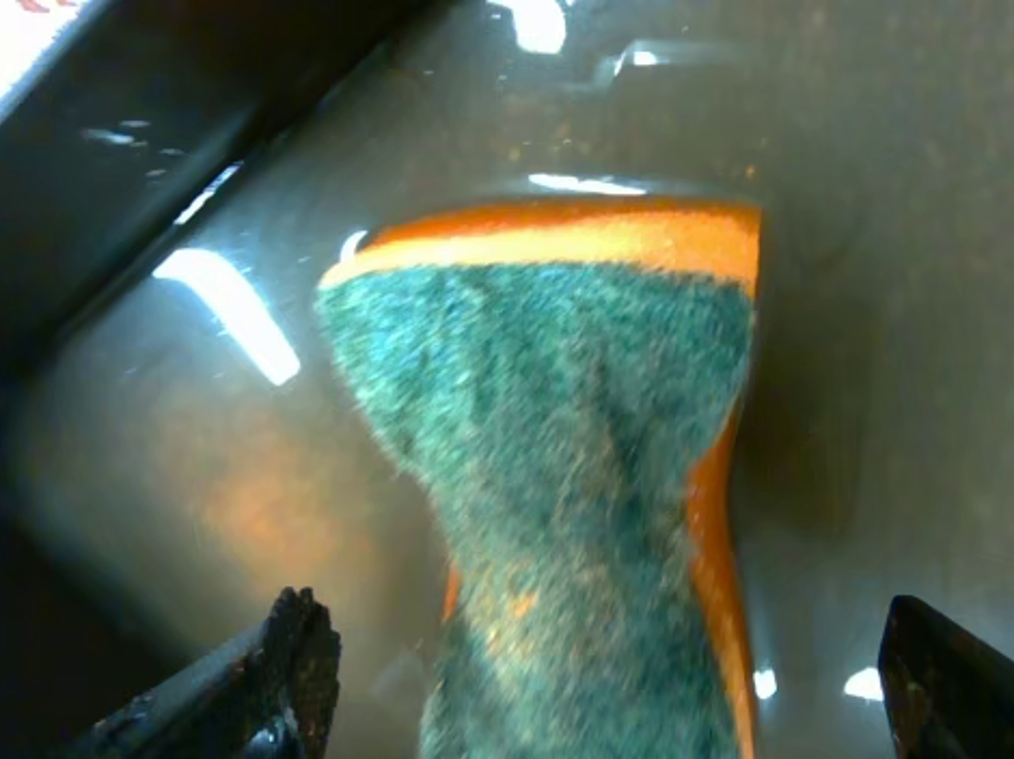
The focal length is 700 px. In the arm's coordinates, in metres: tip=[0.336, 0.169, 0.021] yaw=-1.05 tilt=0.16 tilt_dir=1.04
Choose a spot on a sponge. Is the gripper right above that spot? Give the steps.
Sponge: pixel (536, 324)
Going straight down, the gripper lands at: (600, 638)
Gap right in the picture ≈ -0.007 m
Gap up in the picture ≈ 0.043 m
Picture right, in the arm's axes = (cos(yaw), sin(yaw)) = (cos(-1.05), sin(-1.05)) = (0.498, -0.867)
Picture up, in the arm's axes = (-sin(yaw), cos(yaw)) = (0.867, 0.498)
Move = gap right × picture right + gap up × picture up = -0.007 × (0.498, -0.867) + 0.043 × (0.867, 0.498) = (0.034, 0.027) m
New position = tip + move = (0.336, 0.169) + (0.034, 0.027) = (0.370, 0.196) m
Distance to move = √(0.034² + 0.027²) = 0.043 m
Lined up (within 0.02 m)? 0.043 ≥ 0.02, so no
